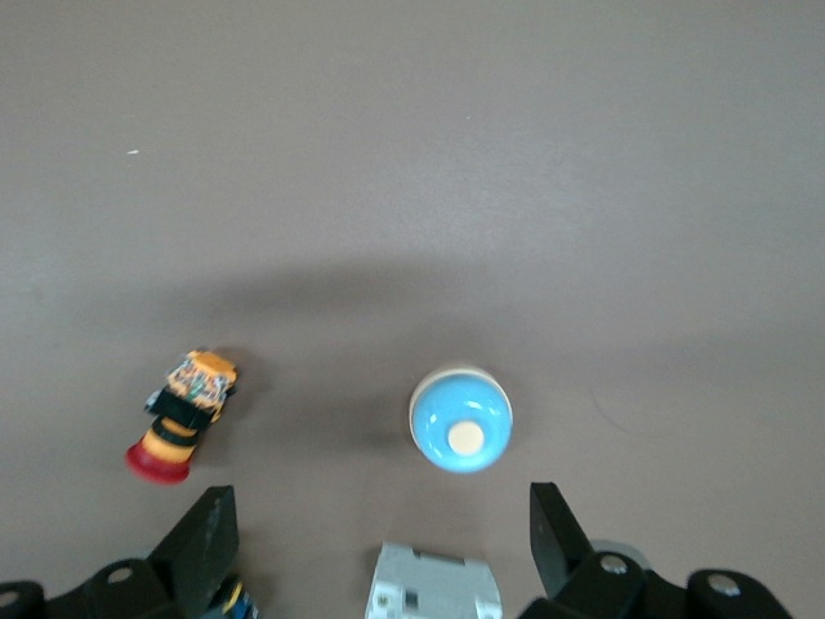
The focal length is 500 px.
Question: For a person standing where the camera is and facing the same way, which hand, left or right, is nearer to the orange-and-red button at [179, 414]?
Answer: left

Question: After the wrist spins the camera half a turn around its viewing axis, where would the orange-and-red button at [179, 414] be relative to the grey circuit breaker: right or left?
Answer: right

